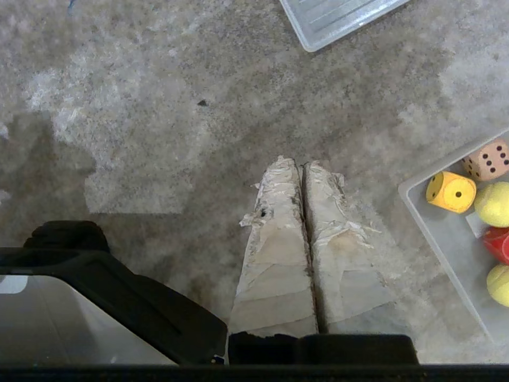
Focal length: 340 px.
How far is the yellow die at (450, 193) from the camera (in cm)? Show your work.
Actual size ≈ 5.0 cm
Edges: (445, 208), (457, 174)
Size in pixels = √((457 − 445)² + (208 − 174)²) = 36 px
Depth = focal length × actual size / size in pixels = 340 × 5.0 / 36 = 47.2 cm
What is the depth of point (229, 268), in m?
0.562
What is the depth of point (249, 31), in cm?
51.1
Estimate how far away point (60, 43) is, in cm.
52.8
